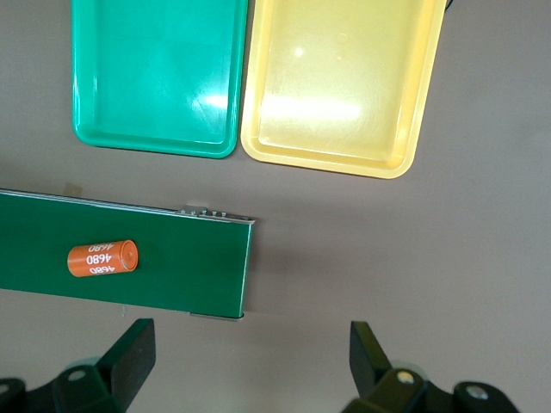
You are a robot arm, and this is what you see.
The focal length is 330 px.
* **breadth of the orange cylinder:** 1.7 inches
